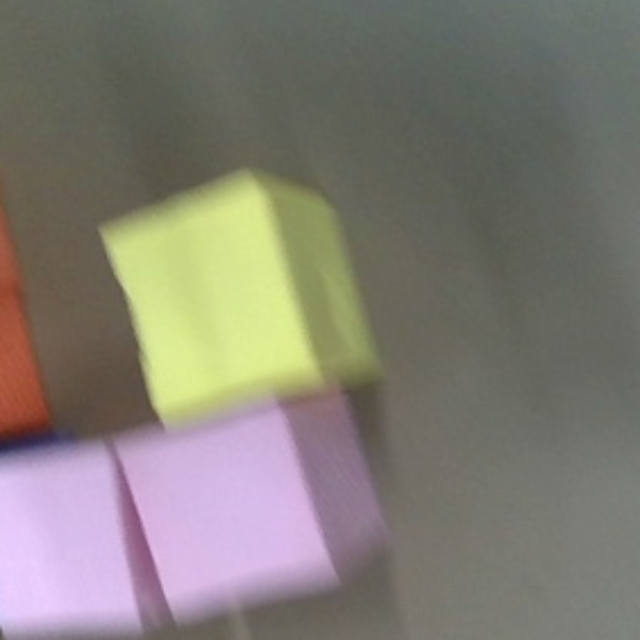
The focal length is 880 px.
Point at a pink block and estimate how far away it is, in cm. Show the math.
Pixel: (257, 507)
Opposite edges: (144, 530), (367, 477)
Apparent span = sqrt((367 - 144)^2 + (530 - 477)^2) = 229 px
Actual span: about 8.0 cm
Distance = focal length * actual span / apparent span = 880 * 8.0 / 229 = 30.7 cm
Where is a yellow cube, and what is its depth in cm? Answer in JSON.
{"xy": [232, 268], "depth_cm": 27.7}
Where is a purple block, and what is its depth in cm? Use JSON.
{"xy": [71, 570], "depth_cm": 30.0}
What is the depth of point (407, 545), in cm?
33.6
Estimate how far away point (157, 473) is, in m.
0.290
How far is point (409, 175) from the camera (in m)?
0.319
